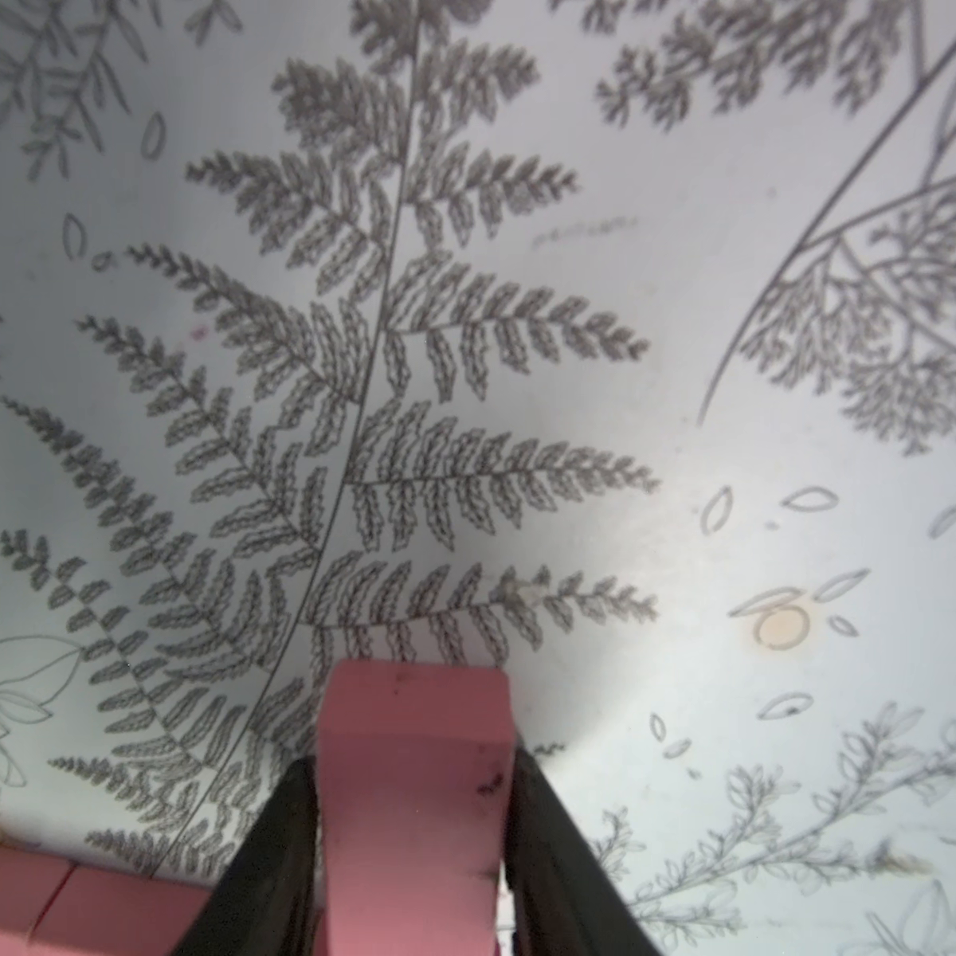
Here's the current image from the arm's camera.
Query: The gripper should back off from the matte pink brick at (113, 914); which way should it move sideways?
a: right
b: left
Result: a
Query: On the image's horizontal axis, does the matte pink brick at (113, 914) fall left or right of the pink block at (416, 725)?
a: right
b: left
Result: b
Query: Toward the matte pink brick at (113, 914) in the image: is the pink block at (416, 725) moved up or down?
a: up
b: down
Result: b
